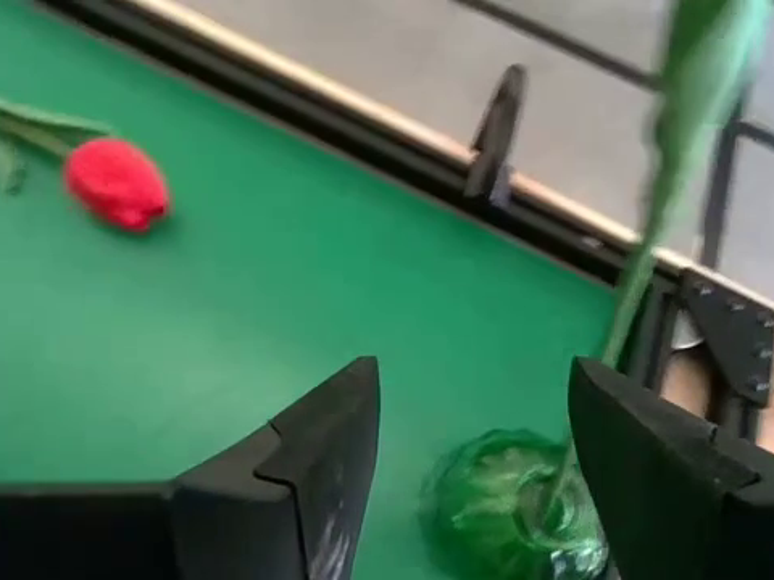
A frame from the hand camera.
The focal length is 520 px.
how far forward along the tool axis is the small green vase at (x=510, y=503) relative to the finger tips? 77mm.
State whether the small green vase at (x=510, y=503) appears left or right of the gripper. Right.
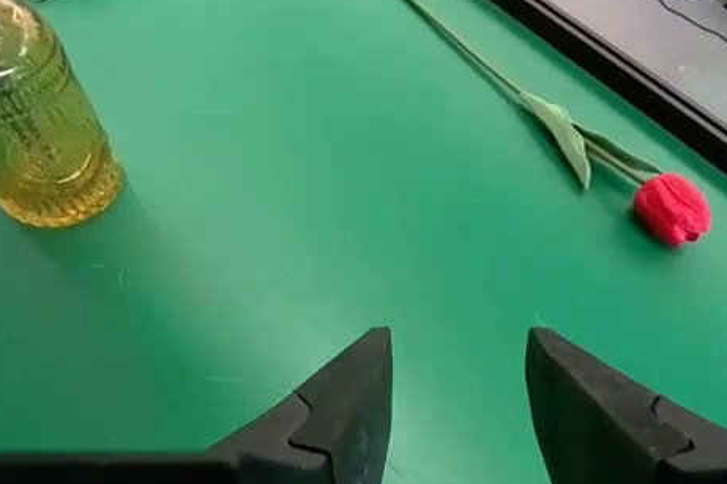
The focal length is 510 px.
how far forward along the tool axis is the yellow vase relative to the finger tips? 134mm.
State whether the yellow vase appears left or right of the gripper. Left.
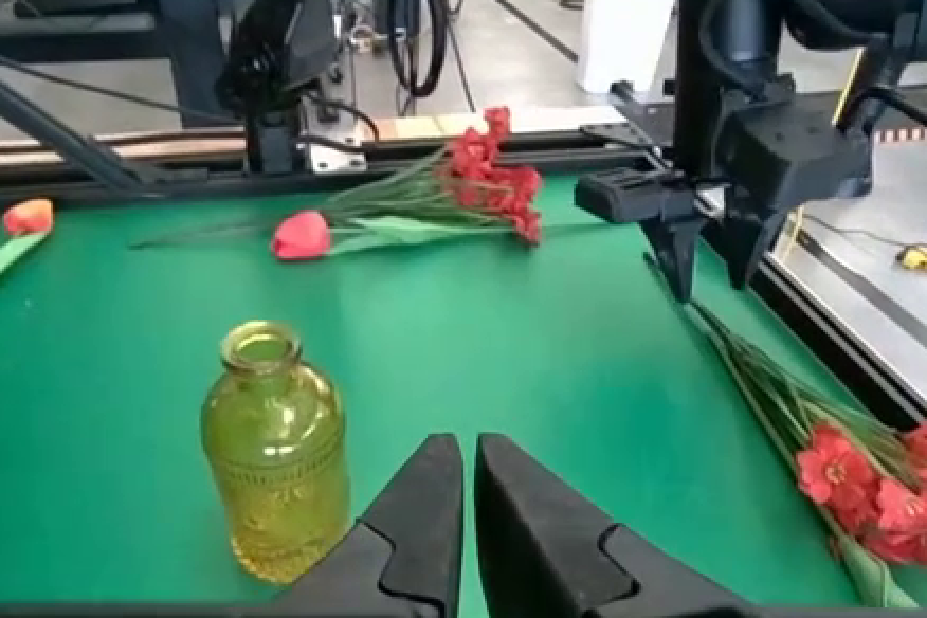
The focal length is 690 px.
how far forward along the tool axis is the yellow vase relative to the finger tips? 160mm.
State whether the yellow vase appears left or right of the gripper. Left.
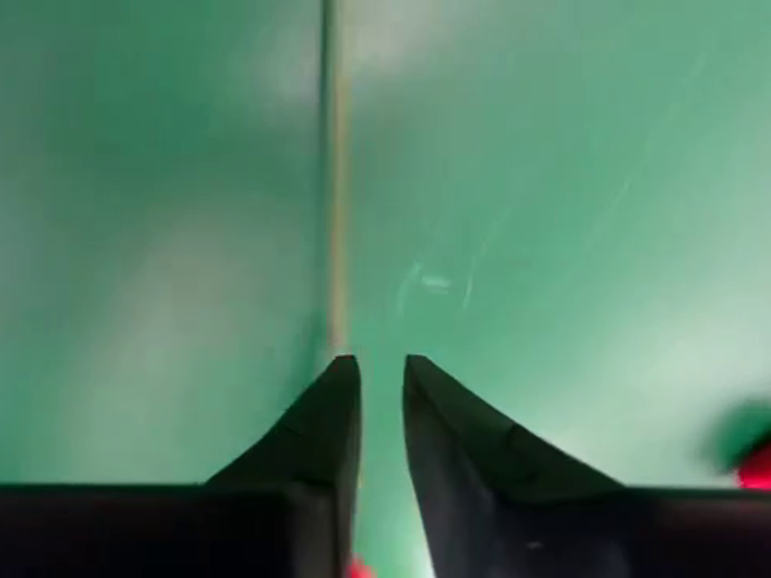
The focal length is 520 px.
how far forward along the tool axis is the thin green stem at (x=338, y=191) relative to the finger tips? 54mm.
